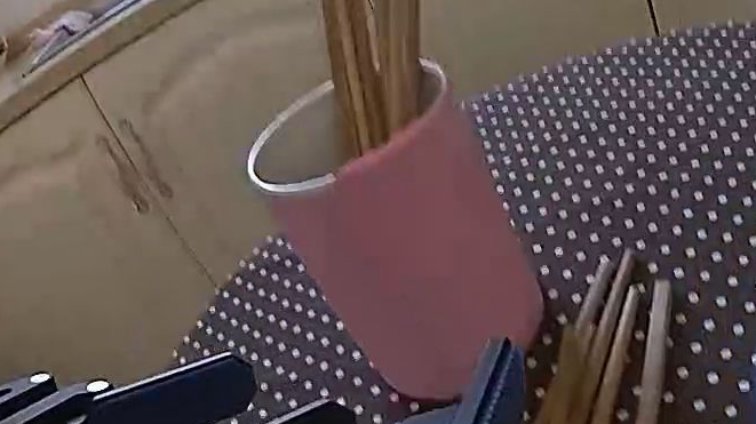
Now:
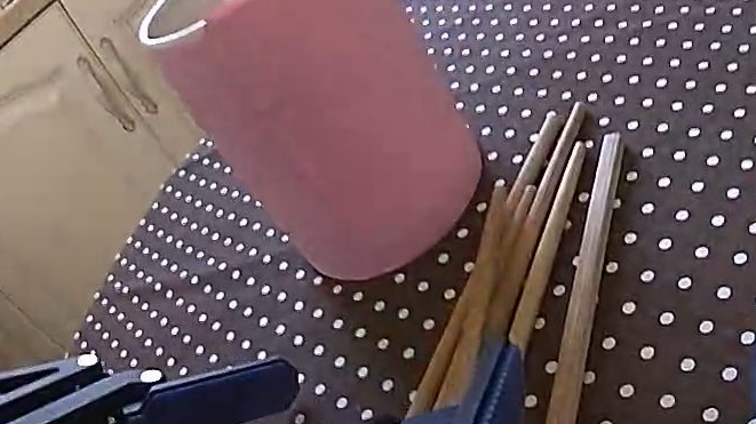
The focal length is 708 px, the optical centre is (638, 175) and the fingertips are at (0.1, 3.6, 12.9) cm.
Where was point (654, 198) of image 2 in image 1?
[701, 338]
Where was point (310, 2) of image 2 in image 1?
[422, 173]
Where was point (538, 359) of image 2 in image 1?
out of view
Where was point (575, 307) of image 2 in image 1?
out of view
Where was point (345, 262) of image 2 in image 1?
[426, 383]
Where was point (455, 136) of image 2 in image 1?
[527, 280]
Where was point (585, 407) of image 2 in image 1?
out of view
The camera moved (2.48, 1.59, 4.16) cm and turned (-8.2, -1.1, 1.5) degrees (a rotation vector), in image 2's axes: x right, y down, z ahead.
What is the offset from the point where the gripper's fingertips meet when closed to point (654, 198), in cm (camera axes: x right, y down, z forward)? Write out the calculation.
Same point in image 1: (701, 338)
Lens distortion: small
Without the rotation = (701, 338) rotated by (8.2, 1.1, -1.5) degrees = (716, 232)
Parallax in x = 716 − 654 = 62 px
Pixels from centre = 716 − 638 = 78 px
Depth = (focal length × move right − pixels from centre × move ahead) ÷ parallax = (708 × 2.48 − 78 × 4.16) ÷ 62 = (1755.84 − 324.48) ÷ 62 = 1431.36 ÷ 62 = 23.1 cm
Right of the camera = (x − centre x) × depth ÷ focal length = (654 − 638) × 23.1 ÷ 708 = 0.5 cm
Down from the camera = (y − centre y) × depth ÷ focal length = (198 − 175) × 23.1 ÷ 708 = 0.8 cm
Offset = (right, down, depth) − fingertips = (0.5, 0.8, 23.1) − (0.1, 3.6, 12.9) = (0.4, -2.8, 10.2) cm
Between the fingers? no
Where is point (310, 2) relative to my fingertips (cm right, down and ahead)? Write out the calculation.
Same point in image 1: (422, 173)
Lens distortion: too large to triangulate
Estimated depth ≈ 17.5 cm
Right of the camera ≈ -9.0 cm
Down from the camera ≈ -4.7 cm
Offset = (right, down, depth) − fingertips = (-9.0, -4.7, 17.5) − (0.1, 3.6, 12.9) = (-9.1, -8.3, 4.6) cm
Between the fingers? no
